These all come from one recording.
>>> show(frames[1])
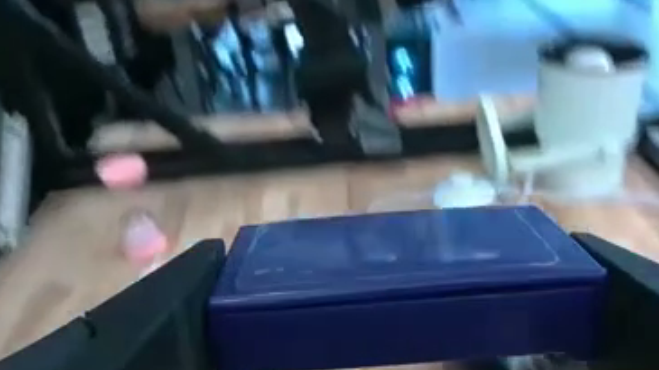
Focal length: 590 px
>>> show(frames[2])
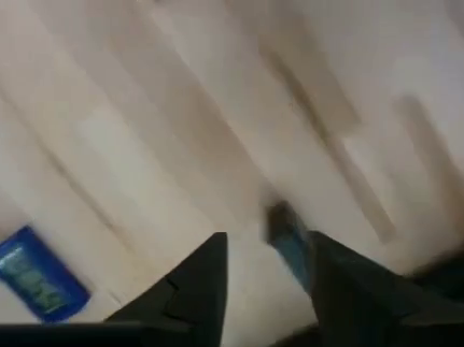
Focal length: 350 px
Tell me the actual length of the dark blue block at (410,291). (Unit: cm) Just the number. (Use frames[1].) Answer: 6.1
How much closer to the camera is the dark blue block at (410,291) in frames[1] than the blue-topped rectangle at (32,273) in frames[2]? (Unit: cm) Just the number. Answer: 12.9
